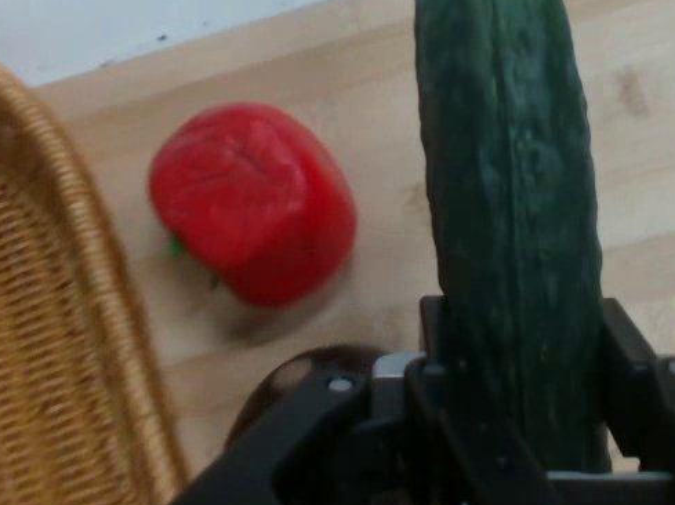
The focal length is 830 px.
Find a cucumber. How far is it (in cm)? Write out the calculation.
Position in the image: (508, 180)
Endpoints: (427, 191), (593, 175)
Apparent size = sqrt((593 - 427)**2 + (191 - 175)**2) = 167 px
Actual size ~ 3.1 cm
Distance = focal length * actual size / apparent size = 830 * 3.1 / 167 = 15.4 cm
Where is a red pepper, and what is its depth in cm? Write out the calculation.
Position in the image: (256, 203)
Endpoints: (182, 125), (332, 275)
Apparent size = sqrt((332 - 182)**2 + (275 - 125)**2) = 212 px
Actual size ~ 8.1 cm
Distance = focal length * actual size / apparent size = 830 * 8.1 / 212 = 31.7 cm
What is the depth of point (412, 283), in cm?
35.2
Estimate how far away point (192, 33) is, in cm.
38.8
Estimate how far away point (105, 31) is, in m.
0.39
